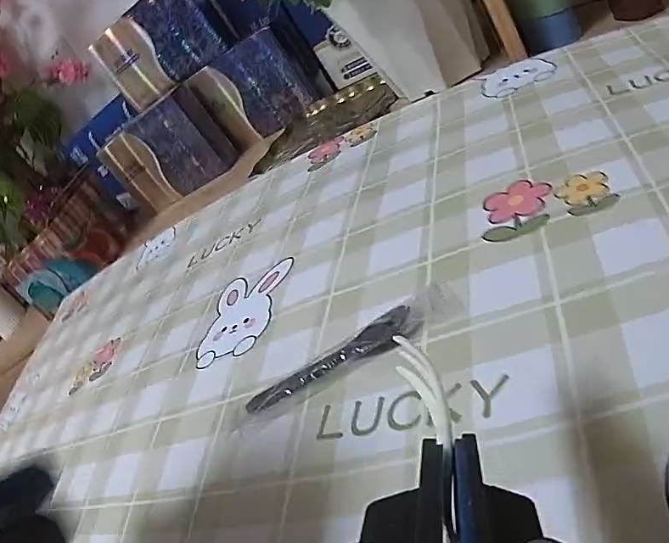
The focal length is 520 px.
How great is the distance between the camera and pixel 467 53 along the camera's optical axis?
541mm

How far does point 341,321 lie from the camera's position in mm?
292

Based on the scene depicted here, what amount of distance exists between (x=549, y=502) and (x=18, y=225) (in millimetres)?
1245

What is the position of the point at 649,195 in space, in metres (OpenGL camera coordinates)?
(0.155, 0.042, -0.227)

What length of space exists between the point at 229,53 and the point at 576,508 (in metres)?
0.77

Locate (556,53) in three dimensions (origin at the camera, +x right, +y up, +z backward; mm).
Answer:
(194, 208, -425)

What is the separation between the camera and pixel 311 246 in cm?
38.4

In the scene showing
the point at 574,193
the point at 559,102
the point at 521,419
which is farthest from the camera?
the point at 559,102

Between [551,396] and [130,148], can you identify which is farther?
[130,148]

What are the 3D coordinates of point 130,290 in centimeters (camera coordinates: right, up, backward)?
(-23.9, -1.7, -57.7)

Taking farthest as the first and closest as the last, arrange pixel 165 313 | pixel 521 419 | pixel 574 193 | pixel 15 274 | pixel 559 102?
1. pixel 15 274
2. pixel 165 313
3. pixel 559 102
4. pixel 574 193
5. pixel 521 419

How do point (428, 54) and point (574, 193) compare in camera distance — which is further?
point (428, 54)

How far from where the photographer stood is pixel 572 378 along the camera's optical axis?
18.0 cm

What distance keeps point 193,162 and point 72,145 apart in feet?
1.24

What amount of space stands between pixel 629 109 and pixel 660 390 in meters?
0.22

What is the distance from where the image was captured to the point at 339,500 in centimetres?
20.2

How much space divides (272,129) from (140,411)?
580mm

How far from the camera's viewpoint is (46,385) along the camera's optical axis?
55.0 centimetres

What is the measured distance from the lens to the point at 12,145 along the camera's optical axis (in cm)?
99.4

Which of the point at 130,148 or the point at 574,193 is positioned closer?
the point at 574,193

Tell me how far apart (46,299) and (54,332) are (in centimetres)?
21.3

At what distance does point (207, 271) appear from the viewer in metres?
0.47

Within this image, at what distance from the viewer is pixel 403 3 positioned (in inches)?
19.51
